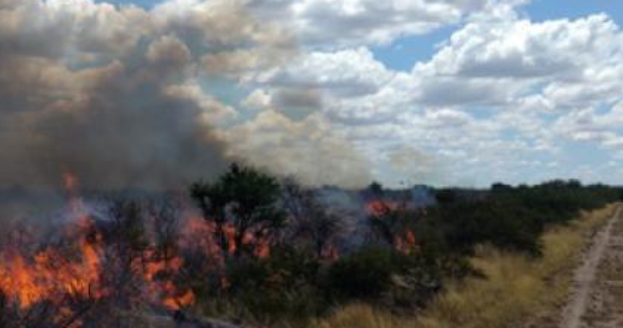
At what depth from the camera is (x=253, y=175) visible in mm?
22877

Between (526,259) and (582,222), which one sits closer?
(526,259)

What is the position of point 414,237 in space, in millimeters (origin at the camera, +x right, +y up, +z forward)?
(4034, -2925, 28177)

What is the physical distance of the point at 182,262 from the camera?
67.0 ft

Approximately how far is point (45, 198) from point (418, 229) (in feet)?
61.5

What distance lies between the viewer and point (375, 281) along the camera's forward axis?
59.0 ft

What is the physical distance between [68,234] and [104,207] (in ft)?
9.48

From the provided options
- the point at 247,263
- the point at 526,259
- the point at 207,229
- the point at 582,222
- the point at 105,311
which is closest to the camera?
the point at 105,311

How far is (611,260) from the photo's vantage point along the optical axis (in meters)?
32.6

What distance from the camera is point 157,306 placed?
12823mm

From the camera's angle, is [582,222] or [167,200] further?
[582,222]

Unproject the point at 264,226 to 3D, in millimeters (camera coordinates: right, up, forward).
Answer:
(-1576, -2116, 23536)

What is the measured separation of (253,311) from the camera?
15791mm

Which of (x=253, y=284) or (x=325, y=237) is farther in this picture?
(x=325, y=237)

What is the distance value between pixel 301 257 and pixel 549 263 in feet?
50.1

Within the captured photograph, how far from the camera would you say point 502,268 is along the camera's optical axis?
25923 mm

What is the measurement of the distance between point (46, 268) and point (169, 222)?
21.5 feet

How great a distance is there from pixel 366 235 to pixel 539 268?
22.9 feet

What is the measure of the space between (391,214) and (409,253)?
6.09m

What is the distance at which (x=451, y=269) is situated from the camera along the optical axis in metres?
22.5

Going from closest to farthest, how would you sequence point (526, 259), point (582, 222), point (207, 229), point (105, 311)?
point (105, 311) < point (207, 229) < point (526, 259) < point (582, 222)

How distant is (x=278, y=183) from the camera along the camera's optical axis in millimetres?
23386

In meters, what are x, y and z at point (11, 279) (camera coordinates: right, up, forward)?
(-5.35, -2.07, 12.30)
